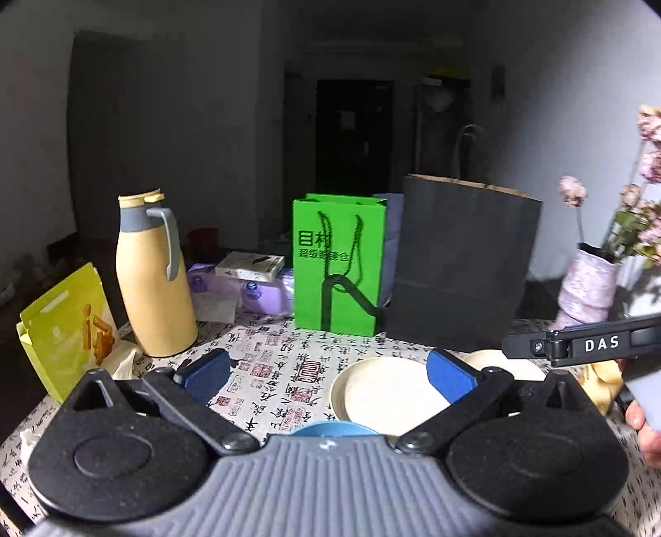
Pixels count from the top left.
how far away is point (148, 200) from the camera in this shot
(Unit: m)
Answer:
0.451
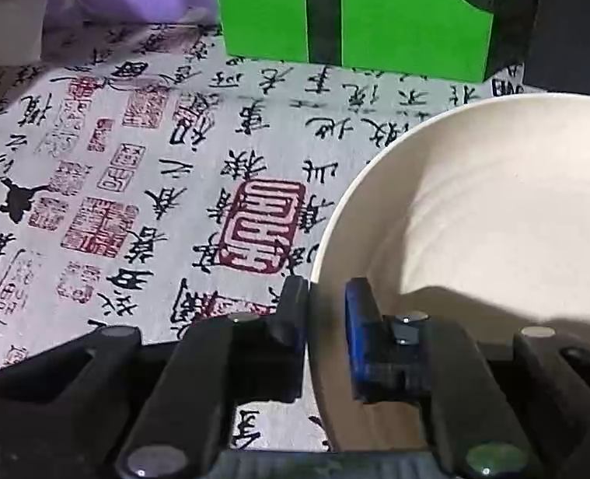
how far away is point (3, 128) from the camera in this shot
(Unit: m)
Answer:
0.350
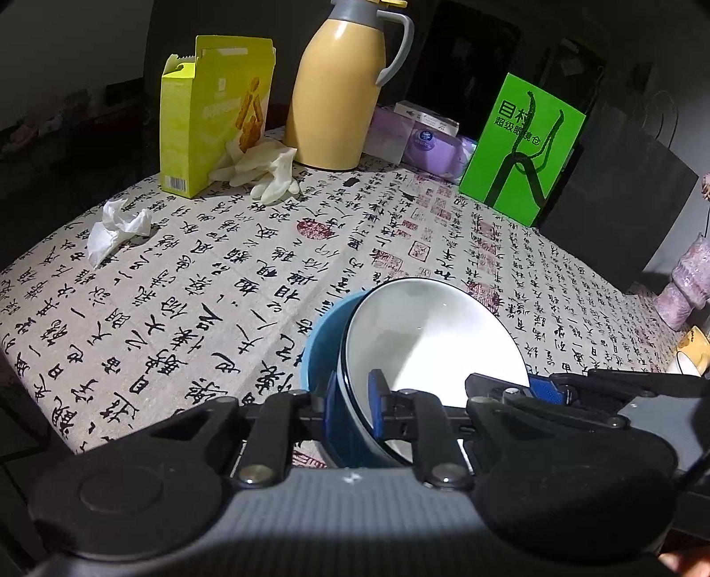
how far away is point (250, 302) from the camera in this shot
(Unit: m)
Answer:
0.278
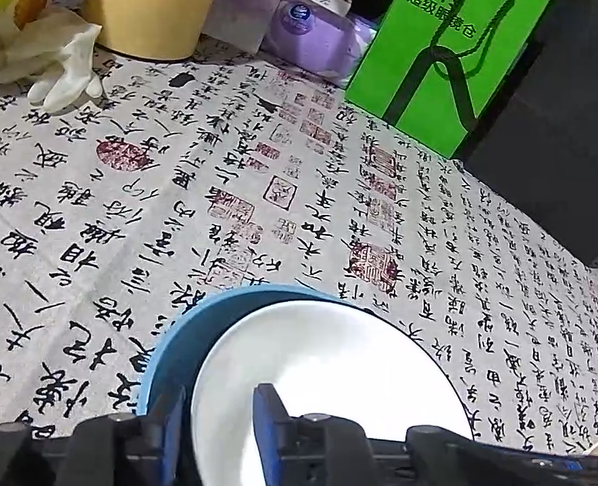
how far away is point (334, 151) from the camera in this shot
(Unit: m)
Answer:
0.536
